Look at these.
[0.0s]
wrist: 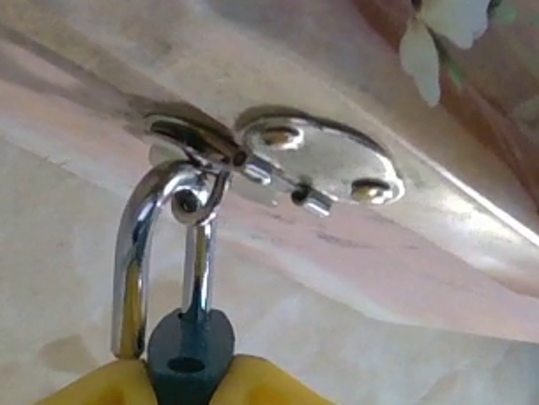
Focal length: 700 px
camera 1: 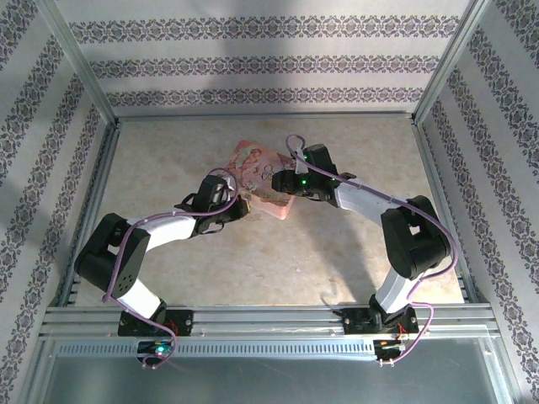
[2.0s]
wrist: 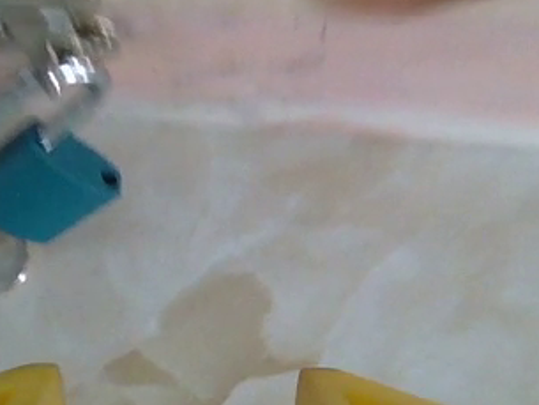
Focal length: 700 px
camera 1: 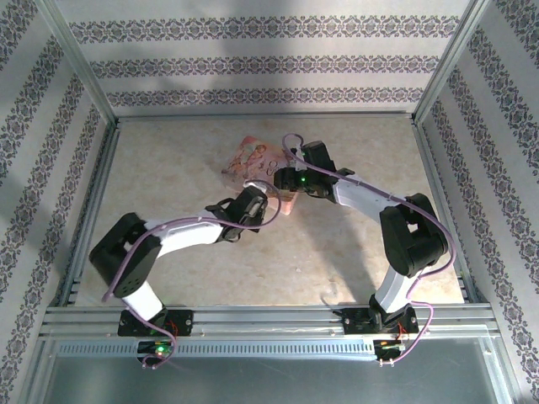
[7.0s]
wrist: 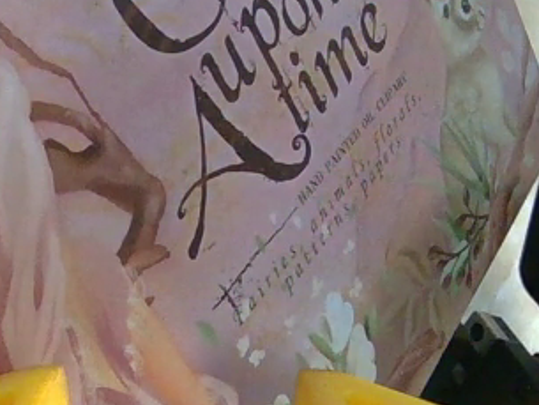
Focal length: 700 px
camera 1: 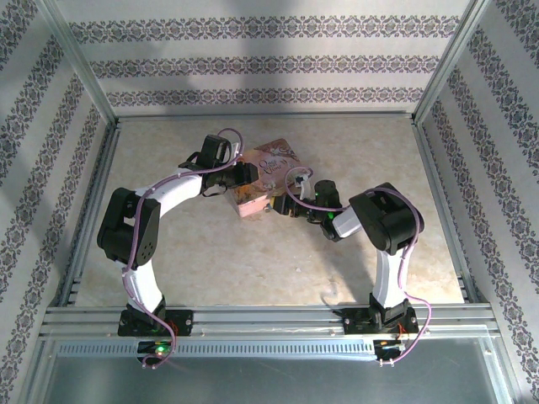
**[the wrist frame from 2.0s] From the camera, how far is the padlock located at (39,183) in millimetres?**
I'd say 129 millimetres.

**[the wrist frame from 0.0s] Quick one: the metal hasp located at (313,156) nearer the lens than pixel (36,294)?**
Yes

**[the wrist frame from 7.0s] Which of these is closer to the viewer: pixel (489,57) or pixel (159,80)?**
Looks like pixel (159,80).

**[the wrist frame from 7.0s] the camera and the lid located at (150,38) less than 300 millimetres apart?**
Yes

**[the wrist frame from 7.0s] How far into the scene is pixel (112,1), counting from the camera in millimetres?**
The camera is 104 millimetres from pixel (112,1).

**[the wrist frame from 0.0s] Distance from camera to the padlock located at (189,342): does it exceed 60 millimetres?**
Yes

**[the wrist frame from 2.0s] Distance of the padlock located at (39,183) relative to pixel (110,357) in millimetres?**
Best guess: 45 millimetres.

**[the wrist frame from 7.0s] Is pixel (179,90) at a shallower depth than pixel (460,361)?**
Yes

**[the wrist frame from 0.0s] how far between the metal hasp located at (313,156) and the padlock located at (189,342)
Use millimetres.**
Roughly 30 millimetres in a straight line.

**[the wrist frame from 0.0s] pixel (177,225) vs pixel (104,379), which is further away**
Pixel (177,225) is further away.

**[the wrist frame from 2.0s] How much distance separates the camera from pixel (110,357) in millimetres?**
Looks like 153 millimetres.

